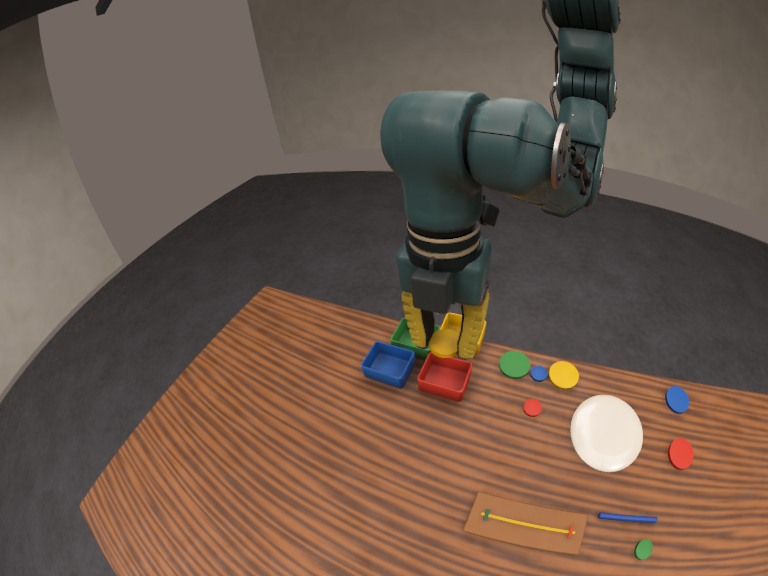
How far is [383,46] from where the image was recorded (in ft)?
13.14

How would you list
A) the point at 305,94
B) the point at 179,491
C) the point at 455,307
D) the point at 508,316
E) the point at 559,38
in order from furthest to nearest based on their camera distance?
1. the point at 305,94
2. the point at 455,307
3. the point at 508,316
4. the point at 179,491
5. the point at 559,38

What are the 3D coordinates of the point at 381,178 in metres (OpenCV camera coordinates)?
(-0.034, -1.478, 3.987)

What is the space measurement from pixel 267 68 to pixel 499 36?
15.171ft

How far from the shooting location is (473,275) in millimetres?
245

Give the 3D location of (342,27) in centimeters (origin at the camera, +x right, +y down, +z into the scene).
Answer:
(-72.0, -451.7, 397.6)

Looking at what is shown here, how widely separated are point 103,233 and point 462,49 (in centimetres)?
603.0

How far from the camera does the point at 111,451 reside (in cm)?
128.2

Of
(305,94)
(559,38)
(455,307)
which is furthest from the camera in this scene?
(305,94)

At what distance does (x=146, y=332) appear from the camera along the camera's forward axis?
219.5cm

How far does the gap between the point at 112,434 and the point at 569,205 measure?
2.62 meters

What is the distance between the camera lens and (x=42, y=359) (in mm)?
2080

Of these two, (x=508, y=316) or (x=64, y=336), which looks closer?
(x=508, y=316)

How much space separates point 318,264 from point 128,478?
2.19 metres

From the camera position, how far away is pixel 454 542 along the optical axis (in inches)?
15.14

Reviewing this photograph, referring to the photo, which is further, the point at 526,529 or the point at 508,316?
the point at 508,316

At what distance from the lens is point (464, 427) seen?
0.56 m

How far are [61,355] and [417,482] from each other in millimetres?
4144

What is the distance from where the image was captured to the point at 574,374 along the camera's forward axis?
22.92 inches

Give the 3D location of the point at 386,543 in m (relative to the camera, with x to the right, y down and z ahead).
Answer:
(0.004, 0.436, 0.400)

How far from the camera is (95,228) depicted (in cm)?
303.3

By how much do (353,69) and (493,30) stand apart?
8.204 feet

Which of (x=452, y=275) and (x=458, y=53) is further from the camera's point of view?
(x=458, y=53)
